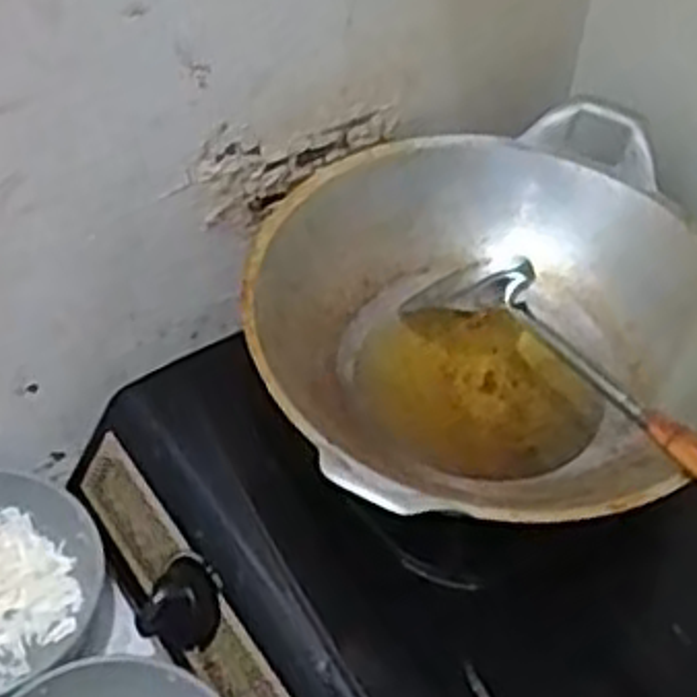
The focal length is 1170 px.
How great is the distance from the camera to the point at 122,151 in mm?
672

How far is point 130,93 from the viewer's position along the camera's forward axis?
2.123 ft

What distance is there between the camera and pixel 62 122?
2.081 feet

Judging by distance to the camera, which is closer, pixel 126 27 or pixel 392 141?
pixel 126 27

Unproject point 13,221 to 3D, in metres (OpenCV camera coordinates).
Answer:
(-0.192, -0.073, 0.658)

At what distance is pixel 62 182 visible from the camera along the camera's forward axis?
2.163 feet

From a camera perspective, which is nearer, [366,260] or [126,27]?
[126,27]

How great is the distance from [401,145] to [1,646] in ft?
1.379

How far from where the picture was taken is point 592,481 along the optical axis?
0.667 m

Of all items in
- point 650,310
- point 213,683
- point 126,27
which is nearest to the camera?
point 126,27

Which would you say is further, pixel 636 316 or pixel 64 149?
pixel 636 316

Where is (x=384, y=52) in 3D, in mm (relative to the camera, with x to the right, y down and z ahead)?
(23, -189, 742)

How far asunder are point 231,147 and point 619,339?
0.907 ft

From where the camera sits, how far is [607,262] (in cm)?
77.9

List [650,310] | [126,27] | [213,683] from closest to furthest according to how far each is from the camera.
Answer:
[126,27] < [213,683] < [650,310]

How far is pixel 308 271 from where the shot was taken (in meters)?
0.721

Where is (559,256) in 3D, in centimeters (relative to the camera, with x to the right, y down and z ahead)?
(13.8, -6.1, 78.2)

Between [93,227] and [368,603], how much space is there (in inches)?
11.40

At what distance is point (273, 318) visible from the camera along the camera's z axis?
0.706 meters

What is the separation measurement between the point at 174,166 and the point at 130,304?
0.356 ft

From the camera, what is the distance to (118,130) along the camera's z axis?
0.659m

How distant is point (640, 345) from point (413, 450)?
161mm

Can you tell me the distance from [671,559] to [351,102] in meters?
0.342
